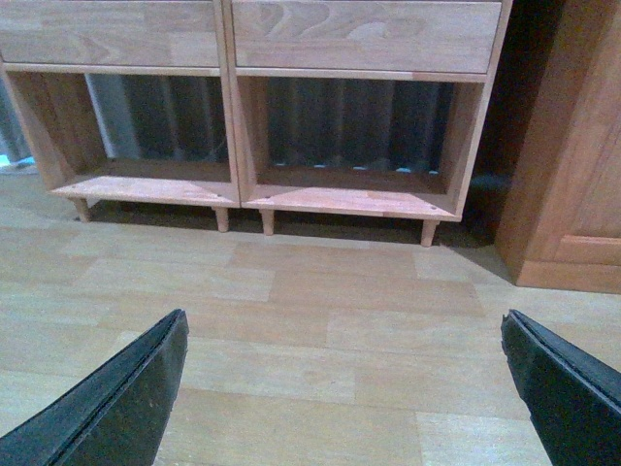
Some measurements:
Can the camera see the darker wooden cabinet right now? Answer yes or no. yes
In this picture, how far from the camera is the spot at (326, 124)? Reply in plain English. The distance from the camera to the spot at (326, 124) is 1279 mm.
